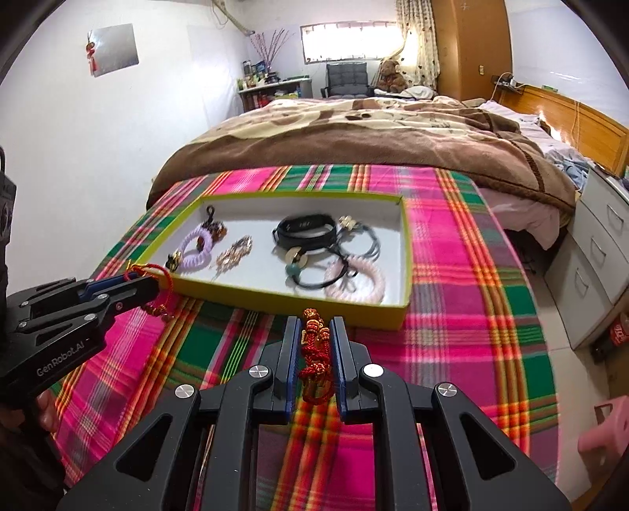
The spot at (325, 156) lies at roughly 67.5 centimetres from the camera.
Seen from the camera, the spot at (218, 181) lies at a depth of 43.6 centimetres.
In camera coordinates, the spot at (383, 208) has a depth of 26.1 centimetres.
